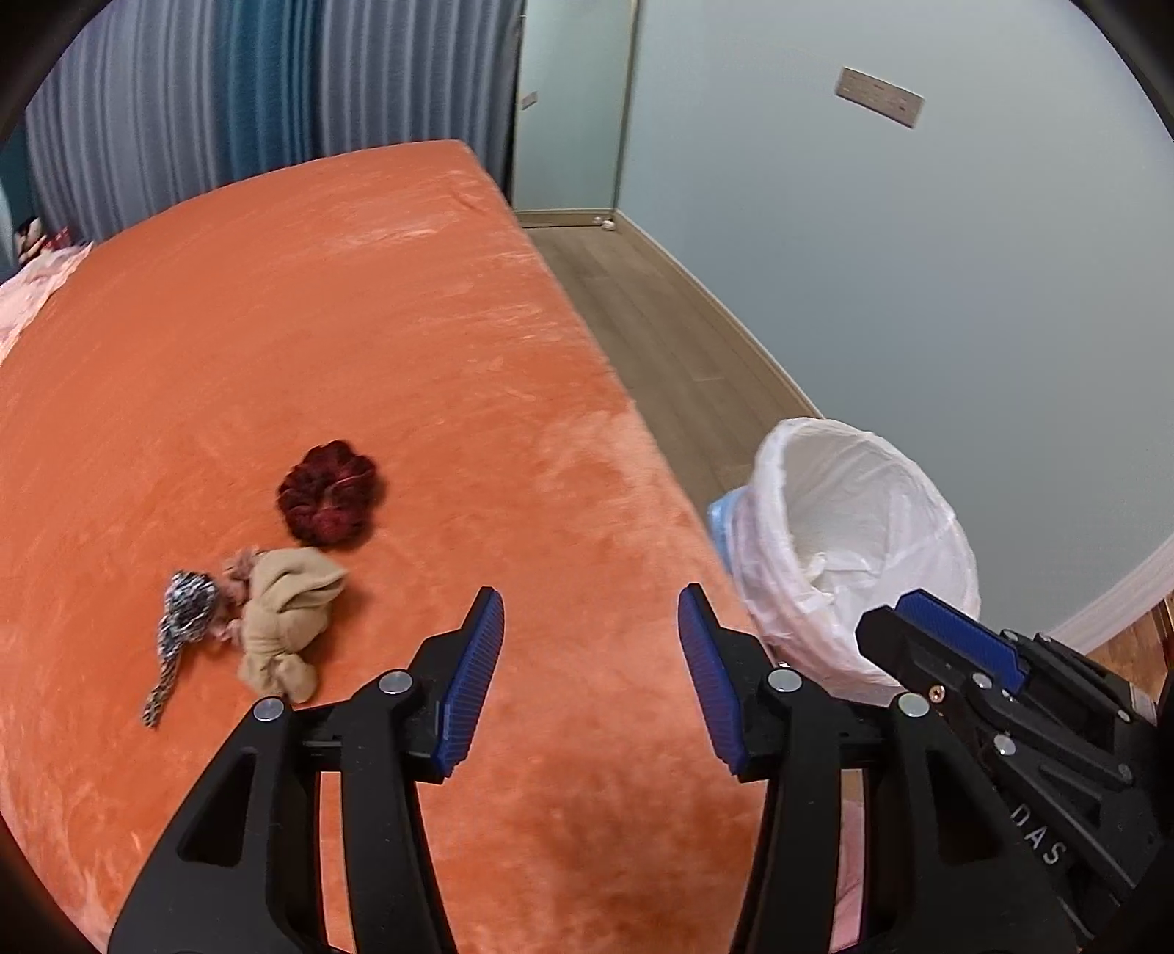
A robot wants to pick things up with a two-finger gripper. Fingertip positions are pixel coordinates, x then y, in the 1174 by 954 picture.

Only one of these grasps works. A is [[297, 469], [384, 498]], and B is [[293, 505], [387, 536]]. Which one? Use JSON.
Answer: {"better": "A", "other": "finger_hits_object"}

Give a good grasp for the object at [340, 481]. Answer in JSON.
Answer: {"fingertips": [[282, 529], [382, 467]]}

